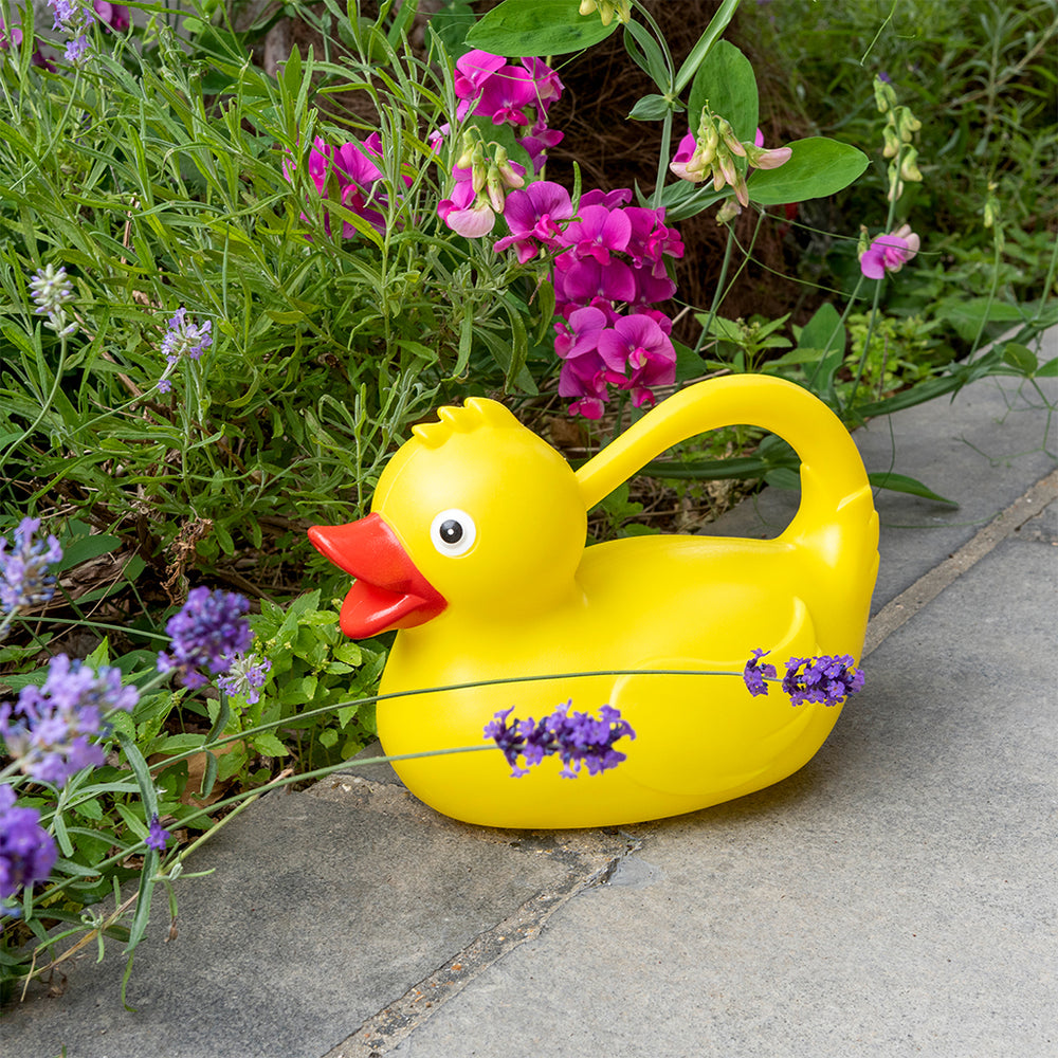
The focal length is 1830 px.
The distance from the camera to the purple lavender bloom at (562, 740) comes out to 28 in.
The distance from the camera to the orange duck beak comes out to 35 in.
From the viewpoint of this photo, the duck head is 34 in away.
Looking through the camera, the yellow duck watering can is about 36 in away.
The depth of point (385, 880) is 36 in.
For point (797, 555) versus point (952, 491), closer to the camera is point (797, 555).
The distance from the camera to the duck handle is 37 in.
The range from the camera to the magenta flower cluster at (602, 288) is 41 in.
